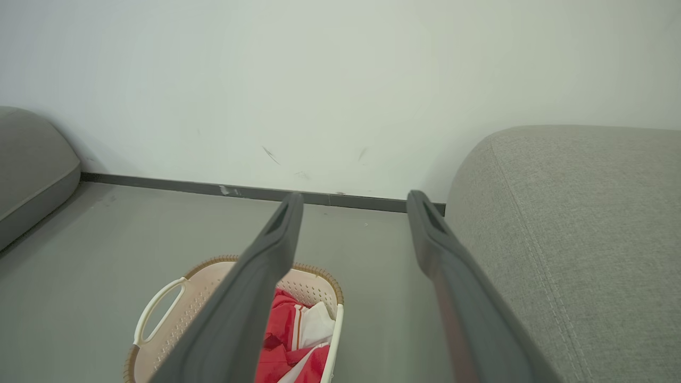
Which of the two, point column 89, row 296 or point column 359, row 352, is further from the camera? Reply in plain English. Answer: Point column 89, row 296 is more distant.
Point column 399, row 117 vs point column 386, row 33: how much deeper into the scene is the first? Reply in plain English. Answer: About 96 mm further away.
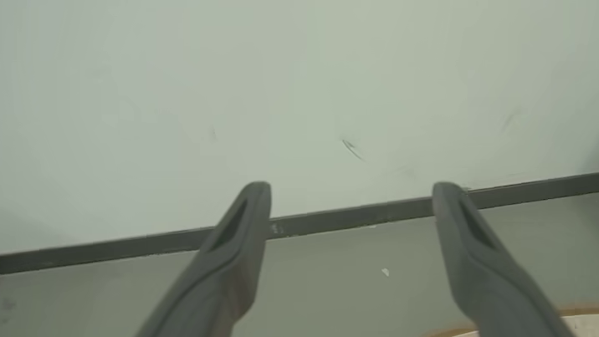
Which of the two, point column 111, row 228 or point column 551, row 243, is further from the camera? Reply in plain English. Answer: Point column 111, row 228 is more distant.
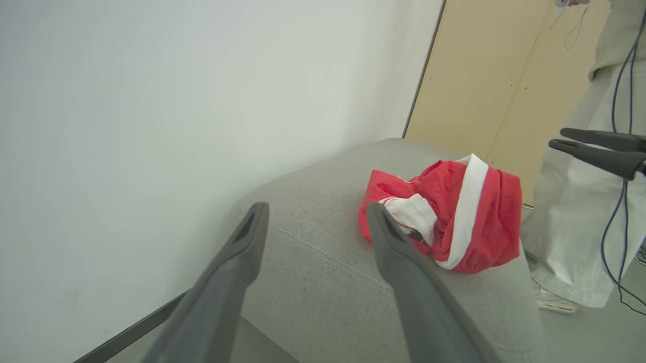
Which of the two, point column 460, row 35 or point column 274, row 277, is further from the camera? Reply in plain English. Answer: Point column 460, row 35 is more distant.
